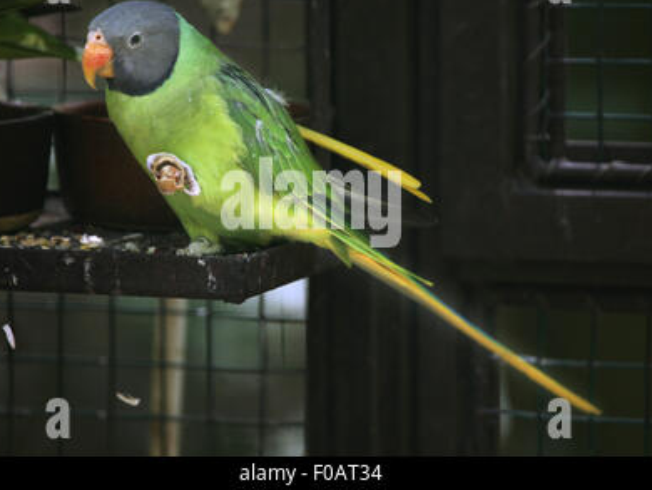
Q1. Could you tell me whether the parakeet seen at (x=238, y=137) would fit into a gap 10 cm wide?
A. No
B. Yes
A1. B. Yes

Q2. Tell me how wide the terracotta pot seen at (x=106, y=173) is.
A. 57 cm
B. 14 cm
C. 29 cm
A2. B. 14 cm

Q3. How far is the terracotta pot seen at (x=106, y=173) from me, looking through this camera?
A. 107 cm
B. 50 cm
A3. A. 107 cm

